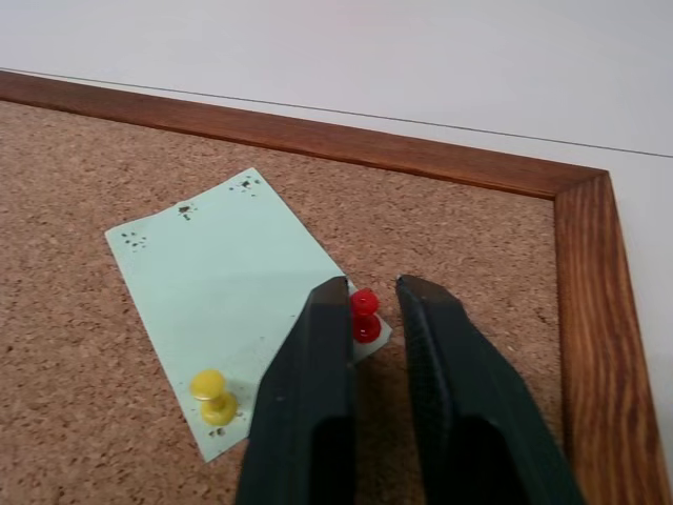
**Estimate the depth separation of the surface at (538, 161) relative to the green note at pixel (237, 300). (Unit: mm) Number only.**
32

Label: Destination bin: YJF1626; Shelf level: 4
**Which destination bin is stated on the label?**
YJF1626

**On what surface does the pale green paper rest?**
On a cork board.

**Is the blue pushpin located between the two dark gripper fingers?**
The pushpin there is red, not blue.

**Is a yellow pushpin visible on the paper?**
Yes, it is.

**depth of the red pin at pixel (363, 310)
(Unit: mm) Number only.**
93

